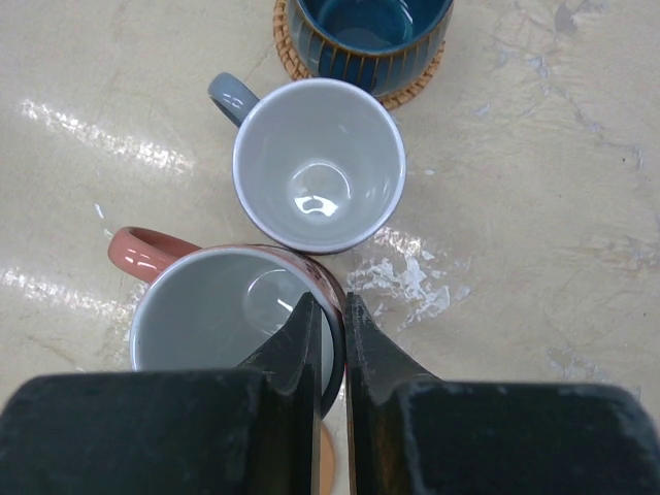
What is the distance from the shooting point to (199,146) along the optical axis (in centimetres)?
25.0

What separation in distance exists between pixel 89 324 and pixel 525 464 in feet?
0.91

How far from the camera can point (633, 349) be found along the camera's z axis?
0.27 m

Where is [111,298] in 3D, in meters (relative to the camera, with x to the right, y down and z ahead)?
(-0.140, 0.028, 0.249)

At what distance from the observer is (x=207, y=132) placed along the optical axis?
25.0 centimetres

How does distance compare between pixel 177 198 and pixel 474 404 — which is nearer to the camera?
pixel 474 404

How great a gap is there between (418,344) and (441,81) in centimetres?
16.8

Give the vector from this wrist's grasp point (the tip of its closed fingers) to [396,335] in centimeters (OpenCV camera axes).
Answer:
(3.9, 3.4, 11.0)

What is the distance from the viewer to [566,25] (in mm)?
261

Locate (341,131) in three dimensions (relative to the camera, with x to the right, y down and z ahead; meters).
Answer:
(0.002, -0.058, 0.191)

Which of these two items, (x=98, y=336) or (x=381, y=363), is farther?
(x=98, y=336)

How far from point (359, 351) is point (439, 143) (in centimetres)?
20.0

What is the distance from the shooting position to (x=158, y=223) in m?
0.25

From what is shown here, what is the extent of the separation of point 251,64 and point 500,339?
0.775 ft

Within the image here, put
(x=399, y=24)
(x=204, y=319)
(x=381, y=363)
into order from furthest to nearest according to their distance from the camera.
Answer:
(x=399, y=24)
(x=204, y=319)
(x=381, y=363)

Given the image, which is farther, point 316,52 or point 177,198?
point 177,198

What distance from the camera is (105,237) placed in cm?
24.8

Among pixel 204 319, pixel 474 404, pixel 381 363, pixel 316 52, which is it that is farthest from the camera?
pixel 316 52

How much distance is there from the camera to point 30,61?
243 millimetres

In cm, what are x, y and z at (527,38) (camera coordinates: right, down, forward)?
(12.2, -13.9, 25.9)

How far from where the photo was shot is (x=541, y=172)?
0.859 feet

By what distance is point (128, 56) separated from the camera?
0.807 ft

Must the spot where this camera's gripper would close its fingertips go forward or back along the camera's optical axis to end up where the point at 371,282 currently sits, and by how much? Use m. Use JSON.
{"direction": "forward", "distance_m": 0.108}

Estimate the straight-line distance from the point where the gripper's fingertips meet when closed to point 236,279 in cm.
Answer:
4.8

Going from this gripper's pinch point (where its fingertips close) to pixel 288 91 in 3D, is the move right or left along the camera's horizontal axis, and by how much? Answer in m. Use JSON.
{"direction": "left", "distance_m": 0.018}

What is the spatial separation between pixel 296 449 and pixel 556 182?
0.867 feet

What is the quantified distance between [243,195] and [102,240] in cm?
14.2
